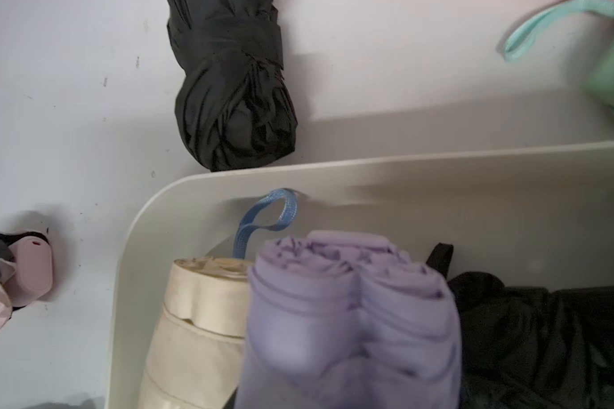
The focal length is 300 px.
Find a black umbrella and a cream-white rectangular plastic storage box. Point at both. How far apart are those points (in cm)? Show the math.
Black umbrella: pixel (236, 117), depth ≈ 18.7 cm
Cream-white rectangular plastic storage box: pixel (556, 217), depth ≈ 18.1 cm
Difference in the image plane ≈ 20.4 cm
Depth difference = 18.7 - 18.1 = 0.6 cm
Distance = √(difference in the image plane² + depth difference²) = √(20.4² + 0.6²) = 20.4 cm
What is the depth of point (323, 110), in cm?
23.4
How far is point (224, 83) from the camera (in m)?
0.188
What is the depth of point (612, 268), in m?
0.169
